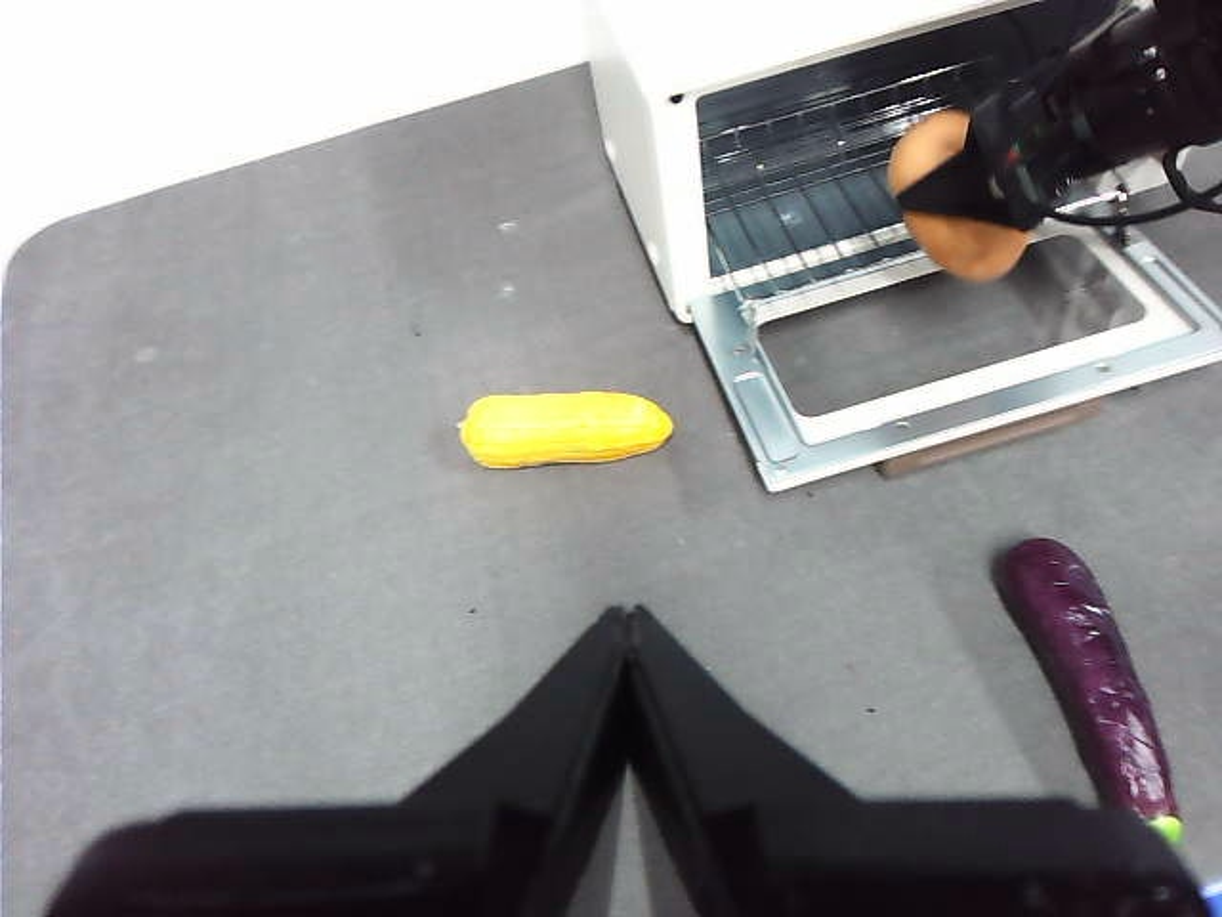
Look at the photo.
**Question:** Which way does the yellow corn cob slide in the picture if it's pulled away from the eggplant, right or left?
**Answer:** Left.

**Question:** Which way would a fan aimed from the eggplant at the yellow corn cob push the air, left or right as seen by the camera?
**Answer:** Left.

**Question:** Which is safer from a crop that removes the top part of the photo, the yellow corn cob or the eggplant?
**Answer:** The eggplant.

